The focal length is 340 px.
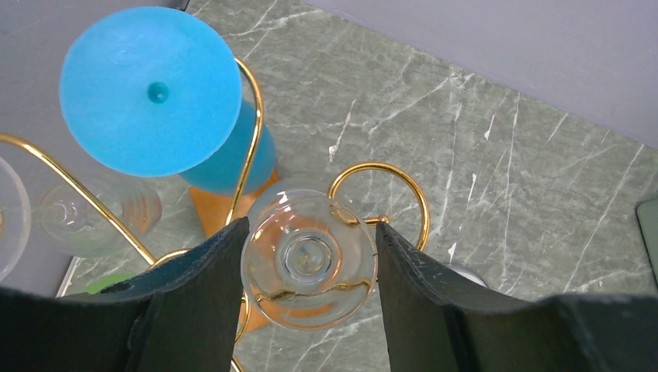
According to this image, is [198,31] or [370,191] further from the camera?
[370,191]

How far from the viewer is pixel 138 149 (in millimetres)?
142

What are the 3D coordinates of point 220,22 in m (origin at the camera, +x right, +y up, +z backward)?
(-0.162, 0.251, -0.501)

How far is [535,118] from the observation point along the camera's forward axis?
1.809 ft

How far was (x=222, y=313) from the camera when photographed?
0.104 m

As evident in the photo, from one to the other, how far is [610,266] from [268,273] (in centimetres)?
64.3

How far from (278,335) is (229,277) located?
1.339ft

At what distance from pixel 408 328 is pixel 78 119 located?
0.499 feet

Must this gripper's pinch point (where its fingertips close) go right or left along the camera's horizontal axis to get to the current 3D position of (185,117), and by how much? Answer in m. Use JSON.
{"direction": "left", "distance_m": 0.056}

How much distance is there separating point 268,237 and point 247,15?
47.4 cm

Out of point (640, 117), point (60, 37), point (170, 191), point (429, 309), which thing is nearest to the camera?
point (429, 309)

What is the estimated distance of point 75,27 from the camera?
1.146 ft

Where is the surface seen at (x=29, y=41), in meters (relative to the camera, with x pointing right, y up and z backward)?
(-0.274, 0.135, -0.305)

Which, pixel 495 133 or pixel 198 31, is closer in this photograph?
pixel 198 31

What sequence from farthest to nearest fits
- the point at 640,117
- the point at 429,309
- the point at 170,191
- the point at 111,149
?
the point at 640,117 > the point at 170,191 > the point at 111,149 > the point at 429,309

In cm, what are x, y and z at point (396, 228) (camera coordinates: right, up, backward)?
(10.3, -6.1, -50.8)

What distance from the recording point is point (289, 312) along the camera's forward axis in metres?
0.142

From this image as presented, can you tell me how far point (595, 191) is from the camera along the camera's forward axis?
0.554 meters

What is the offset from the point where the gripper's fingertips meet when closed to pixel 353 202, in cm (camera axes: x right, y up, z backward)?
(4.4, -0.4, -35.3)

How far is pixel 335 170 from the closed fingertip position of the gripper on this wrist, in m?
0.358

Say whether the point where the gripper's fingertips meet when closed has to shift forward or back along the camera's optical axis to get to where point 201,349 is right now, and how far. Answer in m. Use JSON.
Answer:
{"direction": "back", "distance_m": 0.062}

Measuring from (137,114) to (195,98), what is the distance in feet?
0.083

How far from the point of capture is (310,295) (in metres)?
0.144

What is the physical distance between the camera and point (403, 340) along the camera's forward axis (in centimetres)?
9.1

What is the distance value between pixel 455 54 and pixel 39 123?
553 millimetres

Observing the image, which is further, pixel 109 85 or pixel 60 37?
pixel 60 37

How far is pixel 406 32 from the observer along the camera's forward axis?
51.5cm
